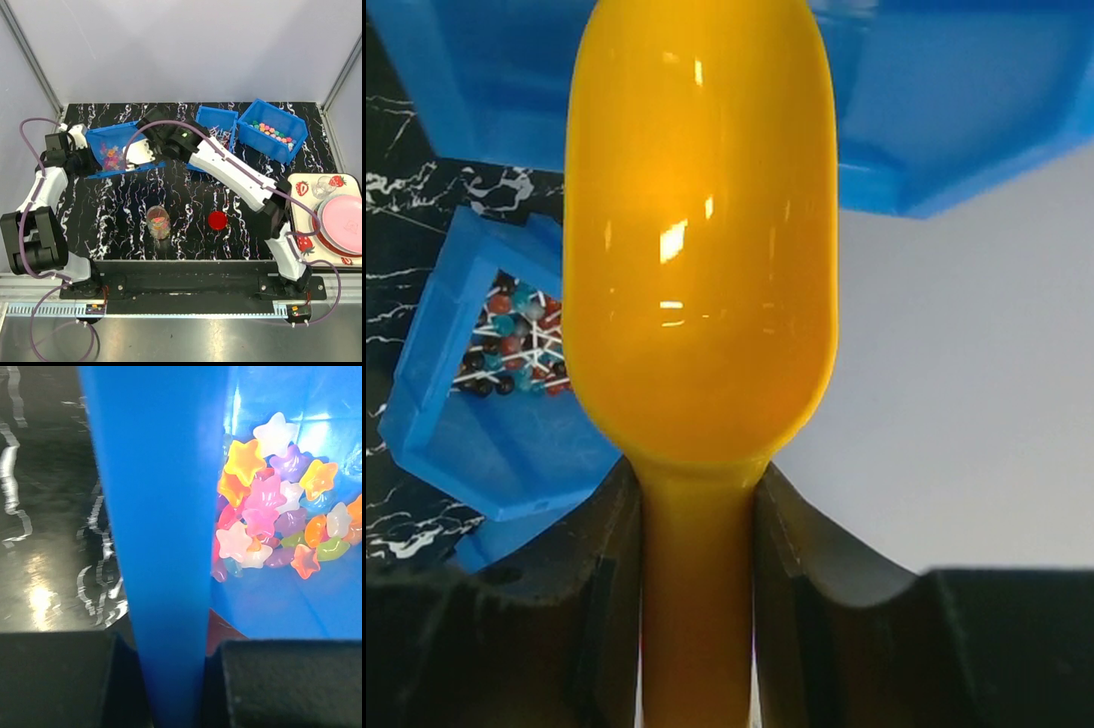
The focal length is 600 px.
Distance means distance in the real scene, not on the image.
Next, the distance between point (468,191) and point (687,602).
29.0cm

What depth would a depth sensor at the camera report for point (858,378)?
58.7cm

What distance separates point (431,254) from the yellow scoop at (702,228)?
28.3cm

